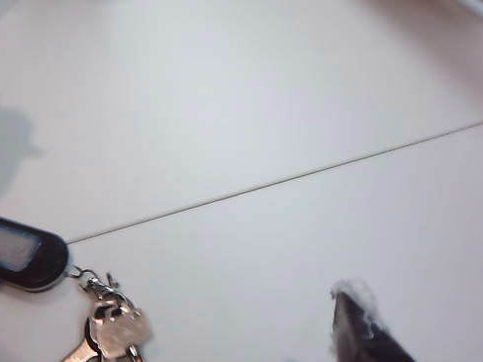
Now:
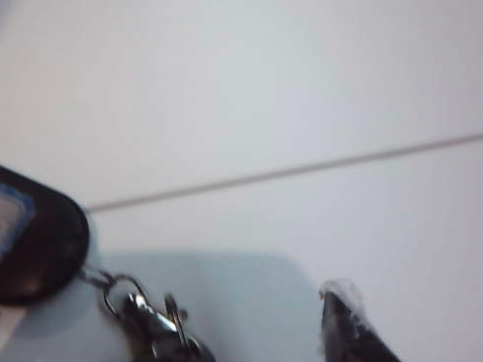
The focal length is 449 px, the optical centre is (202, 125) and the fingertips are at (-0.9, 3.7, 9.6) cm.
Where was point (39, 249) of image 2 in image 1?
[44, 259]
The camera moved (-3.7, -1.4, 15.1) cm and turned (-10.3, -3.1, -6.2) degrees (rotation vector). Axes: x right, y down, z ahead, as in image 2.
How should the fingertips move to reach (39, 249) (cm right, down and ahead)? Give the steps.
In image 1: (44, 259)
Lens distortion: small
Corrected for the turn = (44, 259) rotated by (10.3, 3.1, 6.2) degrees = (67, 158)
Disparity in y = 158 - 249 = -91 px
Pixels from centre = 158 - 125 = 33 px
Depth = (focal length * move down - pixels from centre * move ahead) / disparity = (449 * (-1.4) - 33 * 15.1) / (-91) = (-628.6 - 498.3) / (-91) = -1126.9 / (-91) = 12.4 cm
Right of the camera = (x - centre x) * depth / focal length = (39 - 202) * 12.4 / 449 = -4.5 cm
Down from the camera = (y - centre y) * depth / focal length = (249 - 125) * 12.4 / 449 = 3.4 cm
From the fingertips = (right, down, depth) - fingertips = (-4.5, 3.4, 12.4) - (-0.9, 3.7, 9.6) = (-3.6, -0.3, 2.8) cm
Between the fingers? no
